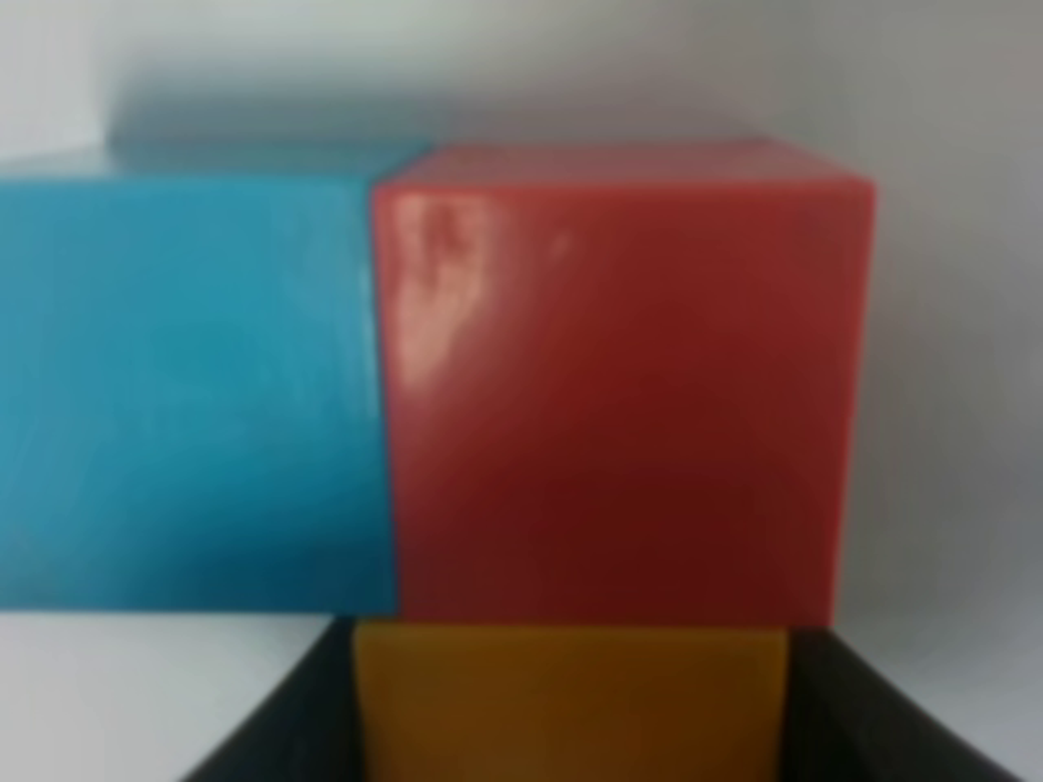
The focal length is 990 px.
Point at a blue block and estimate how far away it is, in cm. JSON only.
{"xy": [188, 393], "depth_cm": 9.1}
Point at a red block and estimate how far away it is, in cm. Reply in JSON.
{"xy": [620, 383], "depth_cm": 8.7}
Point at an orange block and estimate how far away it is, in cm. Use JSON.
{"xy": [571, 702], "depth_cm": 9.8}
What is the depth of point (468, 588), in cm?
9.5
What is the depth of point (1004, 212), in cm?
11.7
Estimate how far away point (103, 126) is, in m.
0.12
